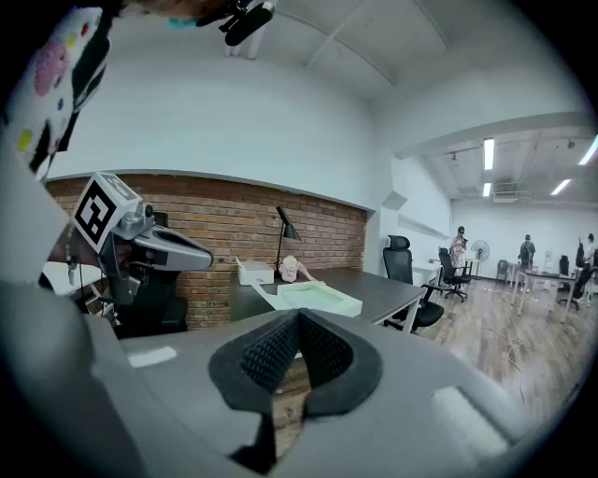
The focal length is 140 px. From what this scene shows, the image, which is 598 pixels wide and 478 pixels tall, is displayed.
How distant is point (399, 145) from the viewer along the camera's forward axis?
4.131ft

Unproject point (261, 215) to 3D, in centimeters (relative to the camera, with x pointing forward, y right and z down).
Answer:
(109.5, -29.5, -18.9)

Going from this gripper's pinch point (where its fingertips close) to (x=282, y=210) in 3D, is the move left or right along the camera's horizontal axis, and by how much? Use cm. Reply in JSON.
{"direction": "left", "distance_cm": 10.4}

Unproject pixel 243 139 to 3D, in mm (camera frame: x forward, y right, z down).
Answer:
(874, -403, -732)

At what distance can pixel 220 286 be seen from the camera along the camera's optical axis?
975mm

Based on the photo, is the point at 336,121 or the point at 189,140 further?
the point at 336,121

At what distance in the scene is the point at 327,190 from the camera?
3.946 ft

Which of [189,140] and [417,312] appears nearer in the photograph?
[189,140]

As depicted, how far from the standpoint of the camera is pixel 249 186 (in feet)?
3.410

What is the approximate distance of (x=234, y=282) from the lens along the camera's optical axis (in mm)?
812

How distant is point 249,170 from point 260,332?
3.447 ft

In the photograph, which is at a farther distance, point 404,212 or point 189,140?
point 404,212

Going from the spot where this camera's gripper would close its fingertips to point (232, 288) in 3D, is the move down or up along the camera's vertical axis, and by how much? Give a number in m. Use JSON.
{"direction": "down", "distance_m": 0.223}

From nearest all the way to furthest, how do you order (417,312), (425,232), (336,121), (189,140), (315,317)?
(315,317), (189,140), (417,312), (336,121), (425,232)

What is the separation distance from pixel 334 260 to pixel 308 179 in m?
0.843

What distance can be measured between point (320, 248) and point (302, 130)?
111.6cm

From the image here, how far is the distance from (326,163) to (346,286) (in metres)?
1.055

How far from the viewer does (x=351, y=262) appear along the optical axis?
155.9cm

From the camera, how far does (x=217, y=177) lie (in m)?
0.873

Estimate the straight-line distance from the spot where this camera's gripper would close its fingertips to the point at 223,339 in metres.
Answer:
0.057

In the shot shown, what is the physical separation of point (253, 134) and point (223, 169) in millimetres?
367

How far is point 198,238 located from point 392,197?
6.345 feet

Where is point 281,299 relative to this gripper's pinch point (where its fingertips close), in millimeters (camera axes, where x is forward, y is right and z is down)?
(540, -72, 239)

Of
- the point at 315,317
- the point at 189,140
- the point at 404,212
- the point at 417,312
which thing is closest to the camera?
the point at 315,317

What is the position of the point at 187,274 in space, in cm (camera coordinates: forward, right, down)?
(86.6, -81.6, 26.6)

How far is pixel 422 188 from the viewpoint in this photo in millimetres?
2282

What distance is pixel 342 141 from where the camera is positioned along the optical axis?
1272 mm
